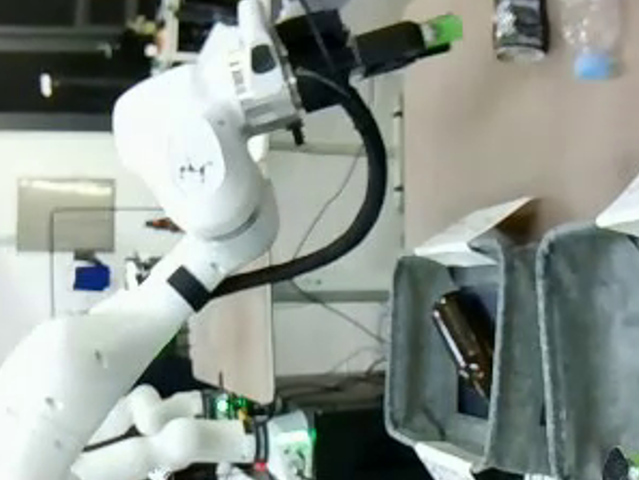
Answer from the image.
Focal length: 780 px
Give me the range from the camera to point [625, 130]. (in mm) No need to be exact. Digits only.
603
distance camera point [192, 261]
(in mm) No need to be exact. Digits only.
762
Report the depth value at point [631, 336]. (in mm) No need to be exact. Digits only.
547
Can you estimate how far point [295, 52] is from point [603, 293] (mm)? No need to be exact. Digits only.
355
